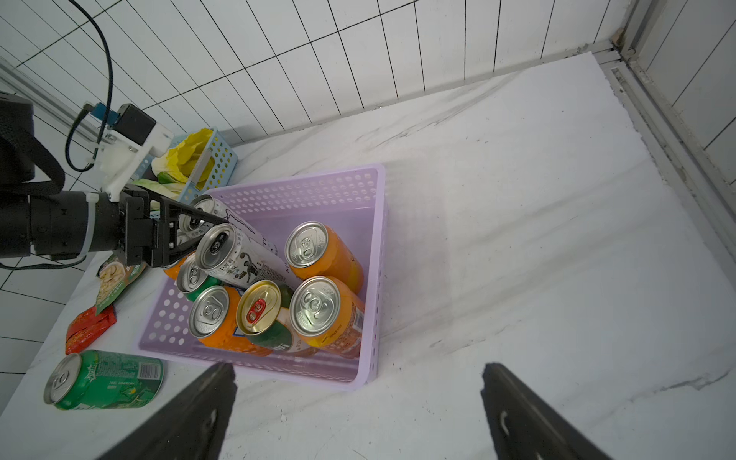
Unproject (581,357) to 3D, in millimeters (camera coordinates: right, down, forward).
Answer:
(222, 118, 255)

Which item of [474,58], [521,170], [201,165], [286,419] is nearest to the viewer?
[286,419]

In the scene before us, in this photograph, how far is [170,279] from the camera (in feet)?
1.292

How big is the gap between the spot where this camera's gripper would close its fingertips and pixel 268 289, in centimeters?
20.8

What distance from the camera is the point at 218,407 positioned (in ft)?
0.281

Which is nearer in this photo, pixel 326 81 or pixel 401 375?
pixel 401 375

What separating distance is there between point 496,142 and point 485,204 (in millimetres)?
111

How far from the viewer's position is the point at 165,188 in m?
0.542

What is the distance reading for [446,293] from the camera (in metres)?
0.325

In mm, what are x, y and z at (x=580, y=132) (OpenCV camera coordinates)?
(317, -129, 365)

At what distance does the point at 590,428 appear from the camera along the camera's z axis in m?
0.231

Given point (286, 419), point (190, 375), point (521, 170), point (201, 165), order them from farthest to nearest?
1. point (201, 165)
2. point (190, 375)
3. point (521, 170)
4. point (286, 419)

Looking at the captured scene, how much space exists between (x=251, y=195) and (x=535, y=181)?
17.26 inches

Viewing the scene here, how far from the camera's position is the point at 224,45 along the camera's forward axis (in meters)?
0.497

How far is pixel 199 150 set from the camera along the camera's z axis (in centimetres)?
55.6

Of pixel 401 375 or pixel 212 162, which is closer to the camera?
pixel 401 375

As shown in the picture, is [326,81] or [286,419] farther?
[326,81]

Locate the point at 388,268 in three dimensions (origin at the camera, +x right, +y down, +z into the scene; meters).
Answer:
(0.044, 0.051, 0.364)

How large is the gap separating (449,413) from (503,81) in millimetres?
495

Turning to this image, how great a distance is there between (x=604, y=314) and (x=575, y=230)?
0.092 m

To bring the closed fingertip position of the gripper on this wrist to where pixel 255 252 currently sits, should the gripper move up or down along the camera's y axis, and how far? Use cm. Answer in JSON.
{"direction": "up", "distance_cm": 2.6}

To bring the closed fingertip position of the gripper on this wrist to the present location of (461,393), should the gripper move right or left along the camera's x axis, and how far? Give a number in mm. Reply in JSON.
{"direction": "right", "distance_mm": 110}

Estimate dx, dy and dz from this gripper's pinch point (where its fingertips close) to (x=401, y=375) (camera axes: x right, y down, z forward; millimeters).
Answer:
(50, 107, 205)

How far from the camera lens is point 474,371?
278 mm

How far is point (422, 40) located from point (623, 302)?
1.514 feet

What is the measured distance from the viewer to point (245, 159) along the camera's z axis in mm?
619

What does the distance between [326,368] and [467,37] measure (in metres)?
0.549
